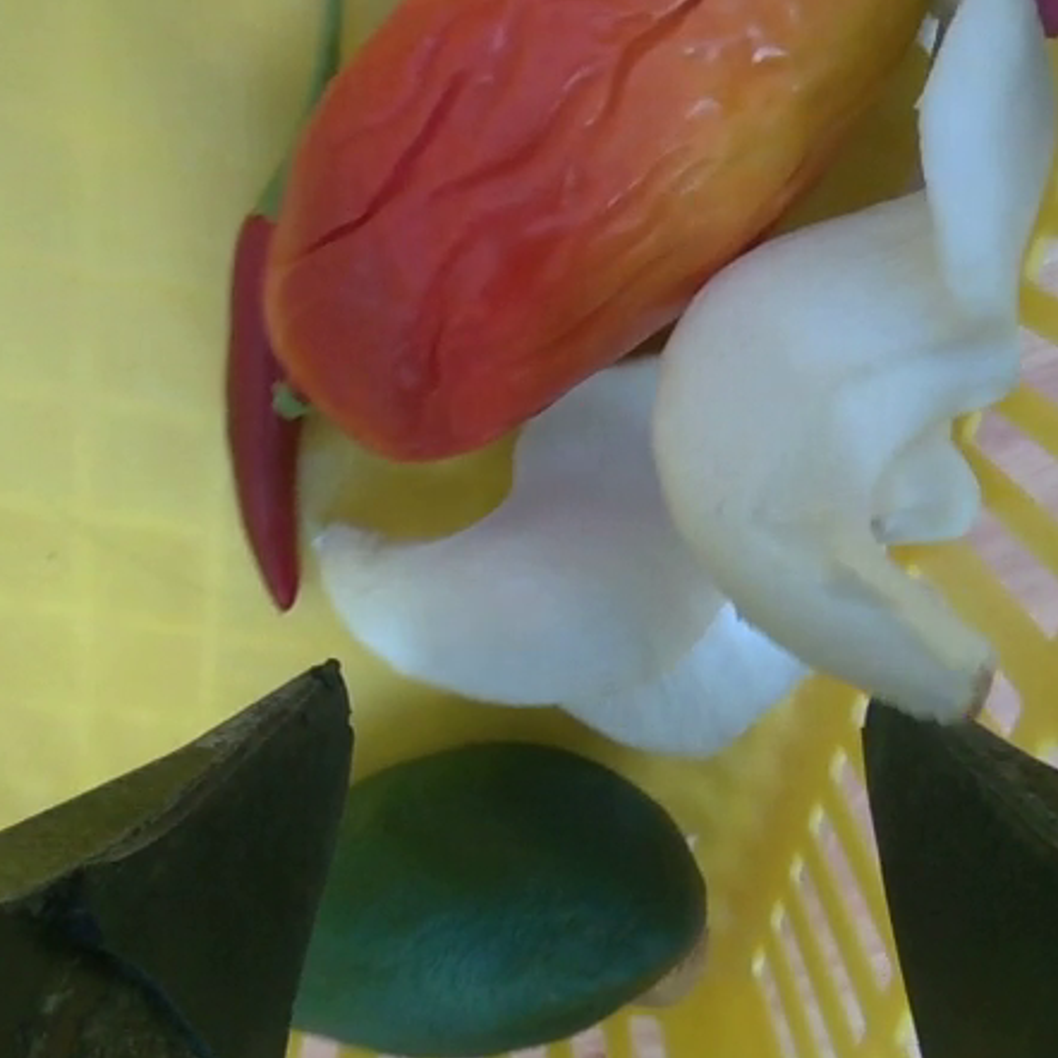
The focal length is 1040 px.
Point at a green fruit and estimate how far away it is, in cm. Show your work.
Position in the image: (511, 913)
Endpoints: (475, 1057), (555, 749)
Size in the image = sqrt((555 - 475)^2 + (1057 - 749)^2) = 318 px
True size: about 5.6 cm
Depth = focal length * true size / size in the image = 1040 * 5.6 / 318 = 18.3 cm
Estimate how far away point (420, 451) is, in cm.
14.4
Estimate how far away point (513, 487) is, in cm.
17.5
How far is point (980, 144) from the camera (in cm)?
11.0
